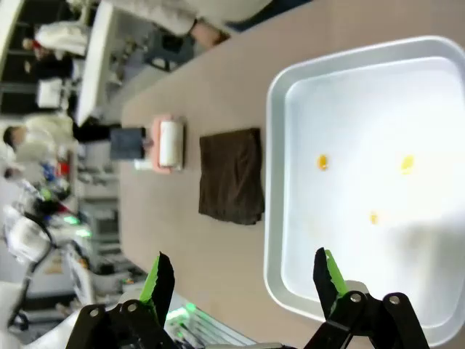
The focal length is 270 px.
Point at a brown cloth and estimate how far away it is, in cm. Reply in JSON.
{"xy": [231, 192], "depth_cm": 47.1}
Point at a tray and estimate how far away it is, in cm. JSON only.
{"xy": [378, 108], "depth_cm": 28.7}
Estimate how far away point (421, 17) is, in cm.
22.6
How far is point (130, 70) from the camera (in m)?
3.356
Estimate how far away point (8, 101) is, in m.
4.013
